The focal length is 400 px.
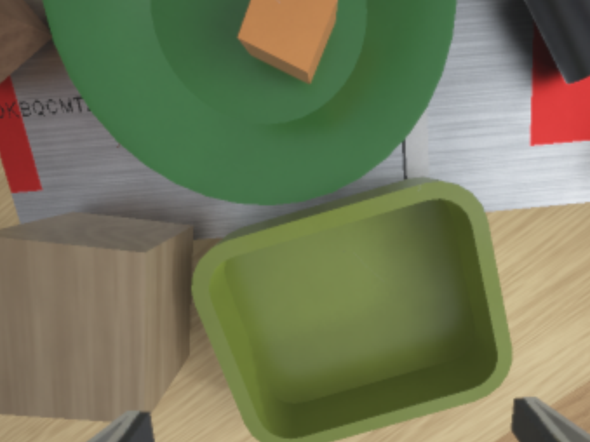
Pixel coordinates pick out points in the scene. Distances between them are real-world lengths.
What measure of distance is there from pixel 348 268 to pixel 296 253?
2.8cm

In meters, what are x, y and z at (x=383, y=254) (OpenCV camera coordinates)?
(0.046, 0.018, 0.202)

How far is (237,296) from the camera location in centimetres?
21.1

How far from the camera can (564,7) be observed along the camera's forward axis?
0.515ft

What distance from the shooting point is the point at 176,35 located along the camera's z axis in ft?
0.632

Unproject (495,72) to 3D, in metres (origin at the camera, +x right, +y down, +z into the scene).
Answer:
(0.095, -0.070, 0.188)

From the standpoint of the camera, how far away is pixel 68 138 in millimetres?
207

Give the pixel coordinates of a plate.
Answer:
[225, 101]

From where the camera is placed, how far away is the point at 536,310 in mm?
206

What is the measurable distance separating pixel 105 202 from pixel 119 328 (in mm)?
75

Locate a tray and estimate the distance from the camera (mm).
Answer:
(357, 314), 208 mm

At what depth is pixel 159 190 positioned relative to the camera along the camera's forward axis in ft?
0.683

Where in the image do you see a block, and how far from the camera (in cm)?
(86, 314), 15.9 cm

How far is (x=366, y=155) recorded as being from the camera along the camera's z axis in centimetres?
18.2

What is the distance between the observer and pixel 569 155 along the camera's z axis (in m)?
0.191
